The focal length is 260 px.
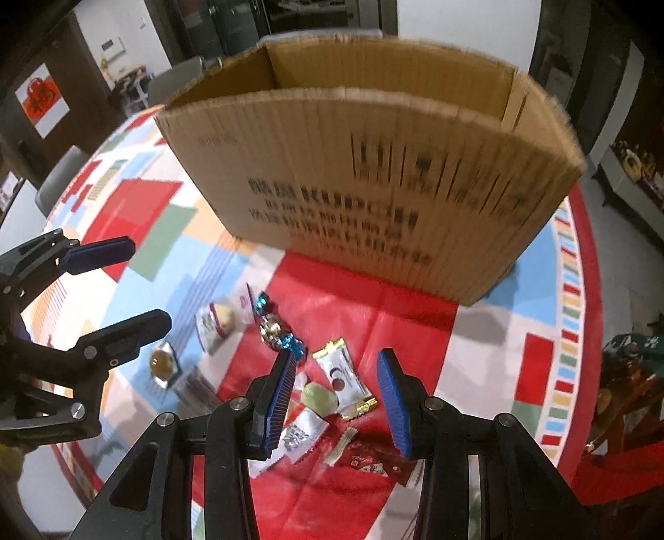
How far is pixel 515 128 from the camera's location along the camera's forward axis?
128mm

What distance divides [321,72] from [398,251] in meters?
0.188

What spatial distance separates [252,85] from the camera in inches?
6.93

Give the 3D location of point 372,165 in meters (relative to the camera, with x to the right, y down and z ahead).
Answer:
(0.016, -0.052, 0.101)

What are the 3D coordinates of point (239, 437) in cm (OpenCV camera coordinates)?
(-3.0, 4.6, 6.5)

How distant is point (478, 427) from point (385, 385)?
4.6 centimetres

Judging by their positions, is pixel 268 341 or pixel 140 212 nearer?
pixel 268 341

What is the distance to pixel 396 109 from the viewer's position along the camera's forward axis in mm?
71

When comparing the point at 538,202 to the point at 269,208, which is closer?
the point at 538,202

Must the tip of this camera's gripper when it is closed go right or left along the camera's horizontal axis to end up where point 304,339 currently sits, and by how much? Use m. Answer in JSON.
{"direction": "left", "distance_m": 0.026}

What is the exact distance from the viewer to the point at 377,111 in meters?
0.075

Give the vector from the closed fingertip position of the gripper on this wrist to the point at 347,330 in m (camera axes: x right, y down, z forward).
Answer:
(0.008, -0.002, 0.068)

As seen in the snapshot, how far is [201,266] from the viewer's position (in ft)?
0.784

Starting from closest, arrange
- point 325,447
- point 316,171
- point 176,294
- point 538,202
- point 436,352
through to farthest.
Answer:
point 538,202, point 316,171, point 325,447, point 436,352, point 176,294

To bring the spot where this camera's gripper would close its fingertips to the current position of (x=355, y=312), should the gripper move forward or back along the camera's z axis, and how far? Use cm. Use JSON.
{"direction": "forward", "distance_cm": 7.3}

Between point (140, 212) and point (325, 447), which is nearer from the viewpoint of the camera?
point (325, 447)

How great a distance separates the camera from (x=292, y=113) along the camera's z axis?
0.285 feet

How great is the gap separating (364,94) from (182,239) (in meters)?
0.268

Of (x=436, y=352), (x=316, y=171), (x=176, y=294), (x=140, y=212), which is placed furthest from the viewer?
(x=140, y=212)

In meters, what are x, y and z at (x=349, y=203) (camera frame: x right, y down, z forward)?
(0.007, -0.044, 0.131)

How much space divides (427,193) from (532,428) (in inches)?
8.07

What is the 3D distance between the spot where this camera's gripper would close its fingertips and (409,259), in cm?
7.7

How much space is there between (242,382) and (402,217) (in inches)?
6.66

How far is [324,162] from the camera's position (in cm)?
10.9

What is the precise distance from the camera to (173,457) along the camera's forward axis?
5.0 centimetres

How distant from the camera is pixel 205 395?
0.172m

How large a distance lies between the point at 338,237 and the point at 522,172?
0.120 m
